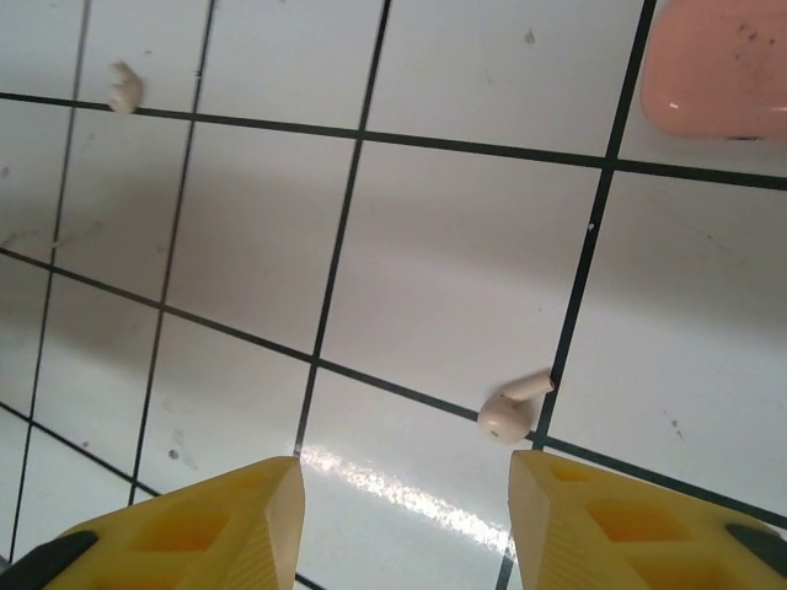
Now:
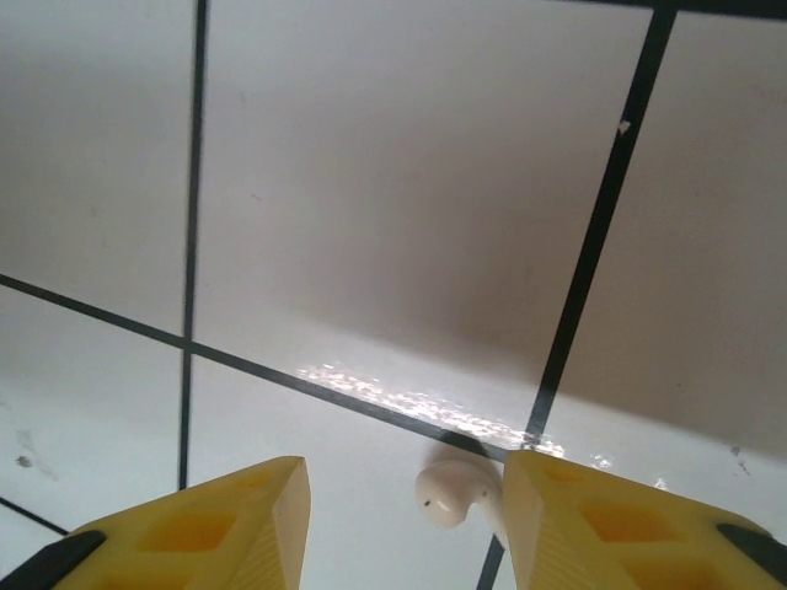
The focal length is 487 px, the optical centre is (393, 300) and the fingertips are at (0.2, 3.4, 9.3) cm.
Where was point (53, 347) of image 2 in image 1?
[215, 364]
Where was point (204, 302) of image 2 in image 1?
[331, 331]
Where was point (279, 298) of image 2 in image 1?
[382, 328]
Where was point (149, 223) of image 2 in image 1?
[302, 280]
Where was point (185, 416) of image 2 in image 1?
[304, 414]
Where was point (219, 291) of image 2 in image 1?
[342, 324]
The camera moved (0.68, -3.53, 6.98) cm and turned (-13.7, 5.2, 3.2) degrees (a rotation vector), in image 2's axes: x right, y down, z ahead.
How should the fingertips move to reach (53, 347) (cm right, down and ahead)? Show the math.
In image 1: (215, 364)
Lens distortion: small
With the camera's turn undone = (215, 364) rotated by (13.7, -5.2, -3.2) degrees = (165, 259)
Parallax in x = 165 - 53 = 112 px
Pixels from centre = 165 - 393 = -228 px
Depth = (focal length · move right - pixels from centre · move ahead) / parallax = (487 · 0.68 - (-228) · 6.98) / 112 = (331.16 - (-1591.44)) / 112 = 1922.6 / 112 = 17.2 cm
Right of the camera ≈ -12.2 cm
Down from the camera ≈ 1.7 cm
From the fingertips = (right, down, depth) - fingertips = (-12.2, 1.7, 17.2) - (0.2, 3.4, 9.3) = (-12.4, -1.7, 7.9) cm
Is that point where the fingertips would close? no
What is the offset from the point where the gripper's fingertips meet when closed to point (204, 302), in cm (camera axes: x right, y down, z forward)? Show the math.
In image 1: (331, 331)
Lens distortion: small
With the camera's turn undone = (331, 331) rotated by (13.7, -5.2, -3.2) degrees = (283, 218)
Parallax in y = 218 - 302 = -84 px
Pixels from centre = 218 - 300 = -82 px
Depth = (focal length · move down - pixels from centre · move ahead) / parallax = (487 · (-3.53) - (-82) · 6.98) / (-84) = (-1719.11 - (-572.36)) / (-84) = -1146.75 / (-84) = 13.7 cm
Right of the camera = (x - centre x) · depth / focal length = (204 - 393) · 13.7 / 487 = -5.3 cm
Down from the camera = (y - centre y) · depth / focal length = (302 - 300) · 13.7 / 487 = 0.1 cm
From the fingertips = (right, down, depth) - fingertips = (-5.3, 0.1, 13.7) - (0.2, 3.4, 9.3) = (-5.5, -3.3, 4.4) cm
Is that point where the fingertips would close? no
